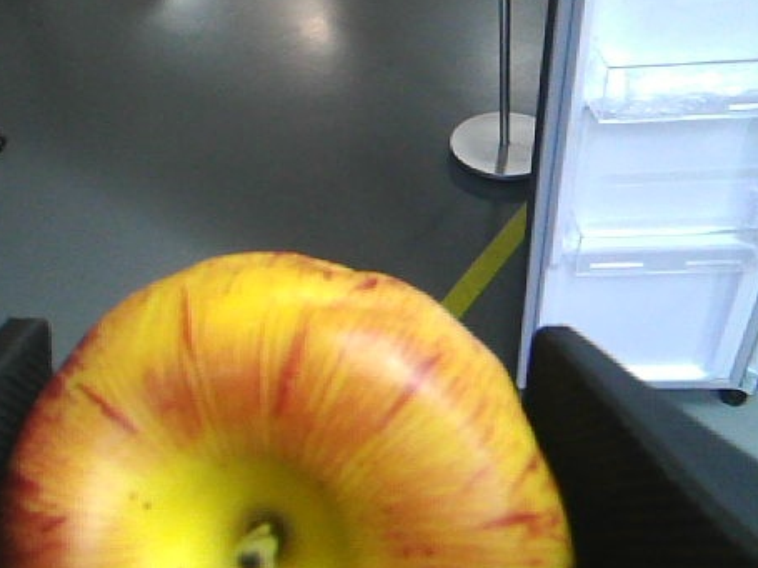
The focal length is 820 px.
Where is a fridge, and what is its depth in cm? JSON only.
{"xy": [680, 210], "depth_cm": 118.7}
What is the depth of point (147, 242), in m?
1.982
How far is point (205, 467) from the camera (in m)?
0.093
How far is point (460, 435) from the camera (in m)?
0.090
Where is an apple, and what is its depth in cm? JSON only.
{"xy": [280, 428], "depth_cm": 9.1}
